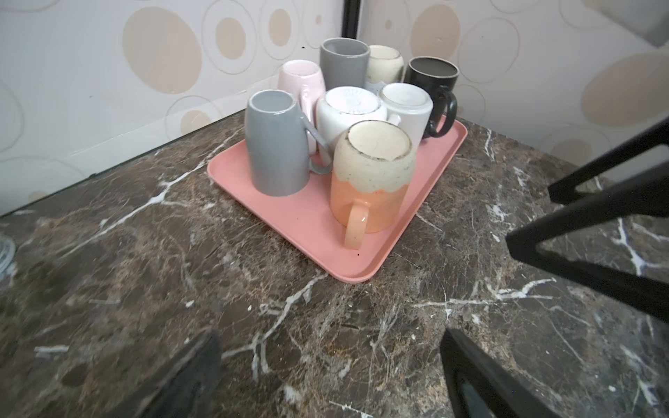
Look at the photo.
> If this image were rotated 180 degrees, which side of the gripper would the speckled cream-and-orange ceramic mug located at [373, 173] be on, right or left?
left
> If horizontal pixel positions are counted from the image's left edge, is the black mug located at [430, 77]'s value larger or smaller than the gripper's?
larger
